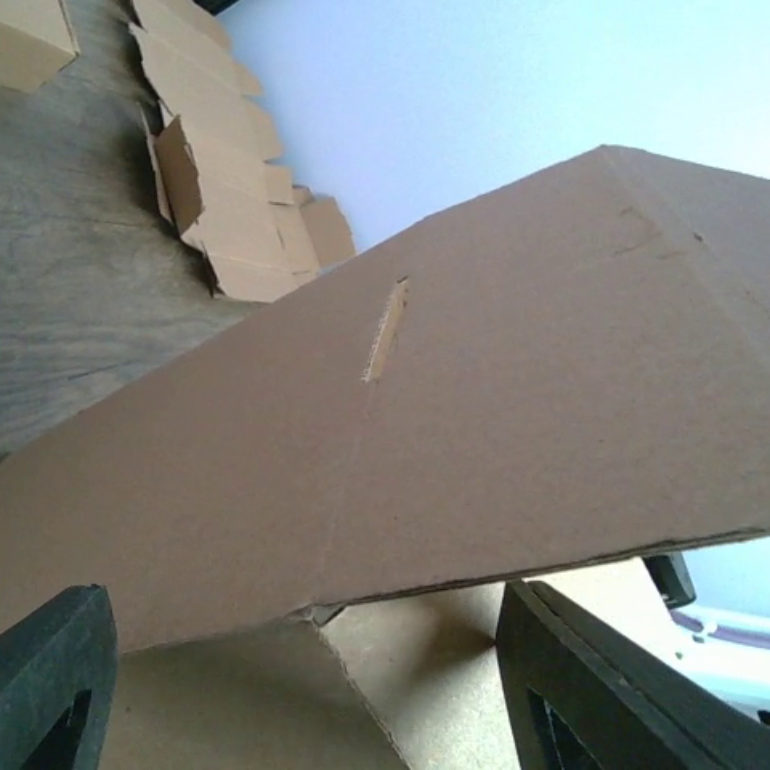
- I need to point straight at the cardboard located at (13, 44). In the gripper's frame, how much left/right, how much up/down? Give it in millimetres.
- Left 183 mm, up 105 mm.
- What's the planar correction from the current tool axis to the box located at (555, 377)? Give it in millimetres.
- Right 38 mm, up 33 mm.
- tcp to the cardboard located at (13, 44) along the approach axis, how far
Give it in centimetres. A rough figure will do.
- 37 cm.
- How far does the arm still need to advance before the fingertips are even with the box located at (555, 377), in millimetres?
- 15 mm.
